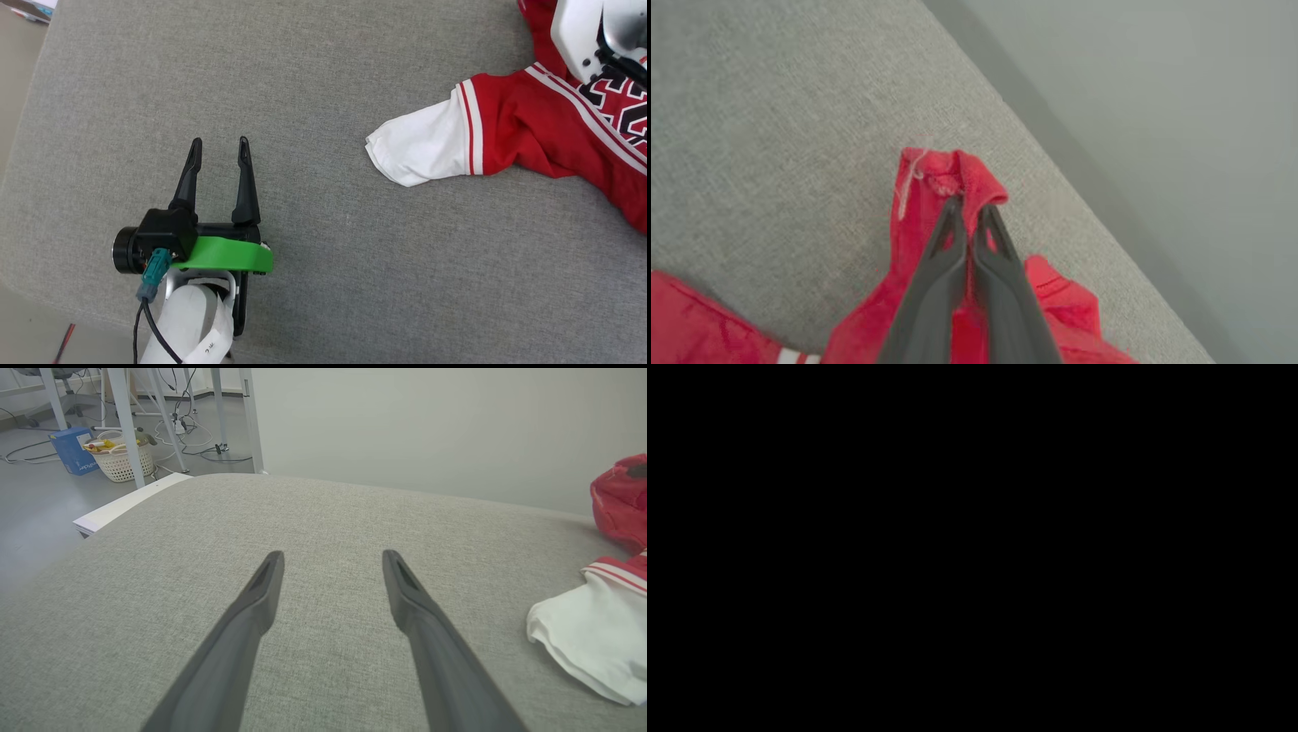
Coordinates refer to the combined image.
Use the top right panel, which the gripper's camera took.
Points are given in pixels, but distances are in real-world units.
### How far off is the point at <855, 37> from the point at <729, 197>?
107 mm.

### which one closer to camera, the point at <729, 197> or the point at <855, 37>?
The point at <729, 197>.

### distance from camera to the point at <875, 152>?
175 mm.

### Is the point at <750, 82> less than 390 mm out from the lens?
Yes.

